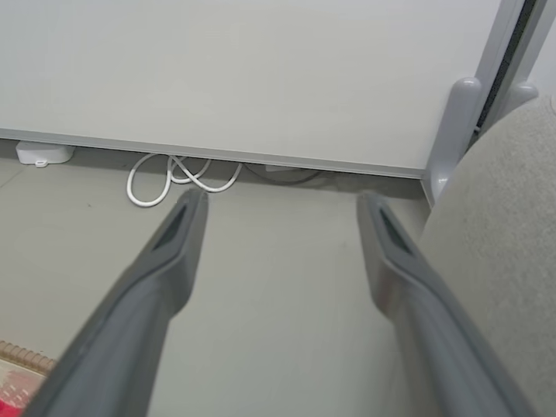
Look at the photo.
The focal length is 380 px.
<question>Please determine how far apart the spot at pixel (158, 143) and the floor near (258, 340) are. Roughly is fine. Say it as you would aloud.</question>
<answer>Three hundred seventy-five millimetres.</answer>
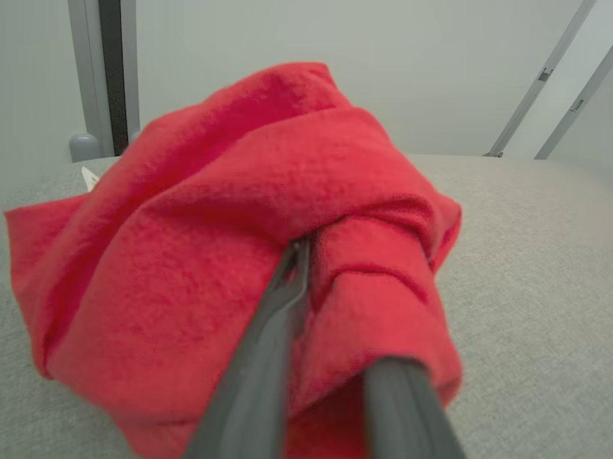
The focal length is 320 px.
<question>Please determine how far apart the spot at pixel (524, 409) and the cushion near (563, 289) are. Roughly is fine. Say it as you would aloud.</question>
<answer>One hundred twenty-six millimetres.</answer>
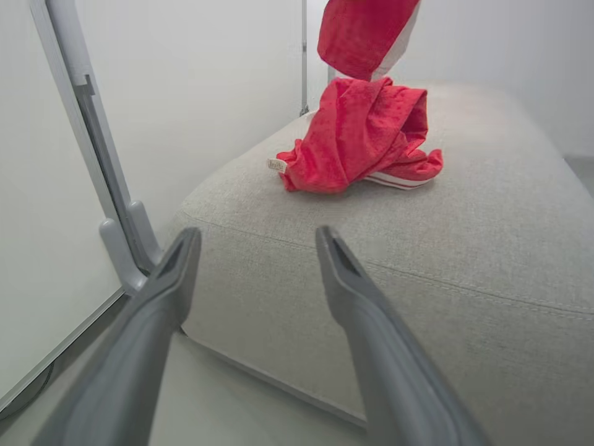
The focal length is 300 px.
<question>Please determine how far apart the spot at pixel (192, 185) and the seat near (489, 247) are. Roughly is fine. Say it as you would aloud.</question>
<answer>Seven hundred twenty-four millimetres.</answer>
